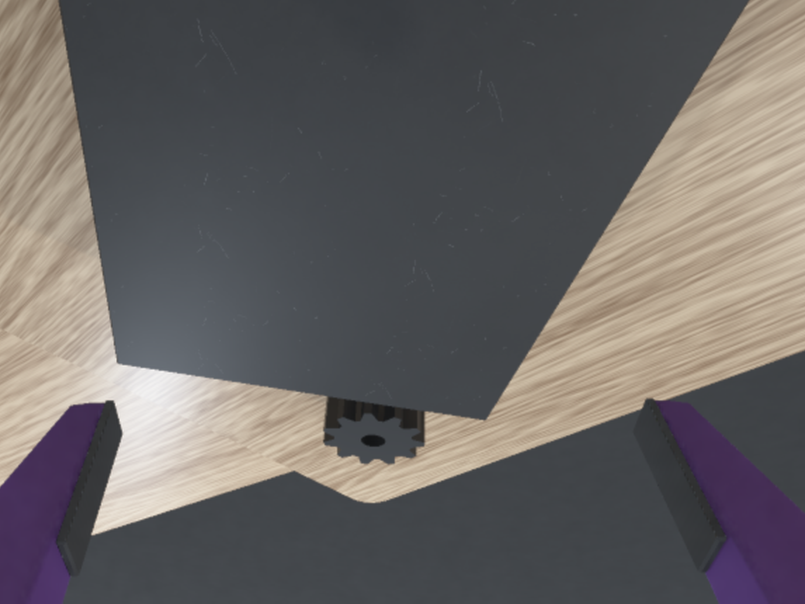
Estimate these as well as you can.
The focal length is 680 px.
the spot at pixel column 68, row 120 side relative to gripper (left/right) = left
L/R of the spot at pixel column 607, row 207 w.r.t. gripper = right
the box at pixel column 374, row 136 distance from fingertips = 6.1 centimetres
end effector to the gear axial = 9.5 centimetres
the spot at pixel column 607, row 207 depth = 16.0 centimetres
